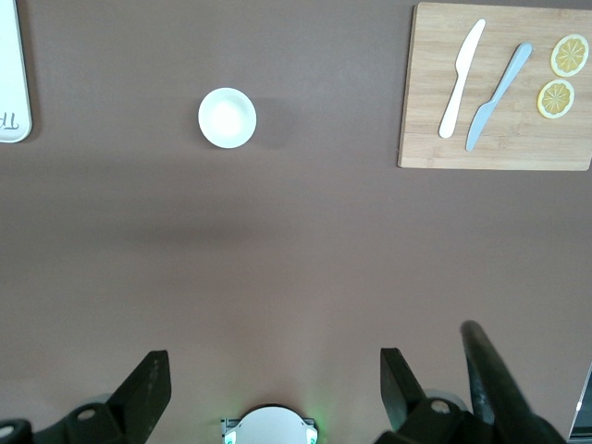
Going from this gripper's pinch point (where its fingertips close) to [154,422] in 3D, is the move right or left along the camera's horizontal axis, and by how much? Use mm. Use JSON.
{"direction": "left", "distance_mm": 43}

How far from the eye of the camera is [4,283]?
59.9 centimetres

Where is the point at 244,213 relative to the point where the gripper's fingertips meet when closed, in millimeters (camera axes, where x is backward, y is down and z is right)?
(-431, -77, -78)

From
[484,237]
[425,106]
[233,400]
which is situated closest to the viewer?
[425,106]

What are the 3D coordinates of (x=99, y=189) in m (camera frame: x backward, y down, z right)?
(-0.565, -0.055, -0.316)

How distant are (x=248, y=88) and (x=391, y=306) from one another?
0.456 metres

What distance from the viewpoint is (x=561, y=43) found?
53.8 centimetres

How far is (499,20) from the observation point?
52.2 cm

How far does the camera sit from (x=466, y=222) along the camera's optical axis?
24.74 inches

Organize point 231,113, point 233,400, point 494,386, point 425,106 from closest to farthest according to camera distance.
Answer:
1. point 494,386
2. point 231,113
3. point 425,106
4. point 233,400

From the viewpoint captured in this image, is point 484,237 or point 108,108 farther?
point 484,237

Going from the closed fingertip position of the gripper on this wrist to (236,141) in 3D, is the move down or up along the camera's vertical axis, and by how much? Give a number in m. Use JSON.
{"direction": "up", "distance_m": 0.178}

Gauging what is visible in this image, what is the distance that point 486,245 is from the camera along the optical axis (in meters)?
0.644

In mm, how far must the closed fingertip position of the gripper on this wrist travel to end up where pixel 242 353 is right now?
551

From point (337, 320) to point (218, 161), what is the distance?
357mm

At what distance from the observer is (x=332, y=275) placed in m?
0.639

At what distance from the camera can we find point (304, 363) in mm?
690

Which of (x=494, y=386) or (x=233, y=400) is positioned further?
(x=233, y=400)

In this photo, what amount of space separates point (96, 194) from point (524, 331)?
0.828 metres

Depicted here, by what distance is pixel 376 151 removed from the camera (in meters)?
0.579

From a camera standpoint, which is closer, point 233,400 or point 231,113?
point 231,113

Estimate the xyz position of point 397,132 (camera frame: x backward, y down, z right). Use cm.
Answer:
(-57.3, -14.6, 15.9)

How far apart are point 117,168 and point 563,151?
0.726 meters

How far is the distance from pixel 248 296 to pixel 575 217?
60.7 cm

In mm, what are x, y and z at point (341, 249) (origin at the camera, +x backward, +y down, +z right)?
(-626, 45, 76)

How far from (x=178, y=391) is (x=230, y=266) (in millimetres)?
284

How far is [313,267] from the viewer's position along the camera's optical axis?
2.074ft
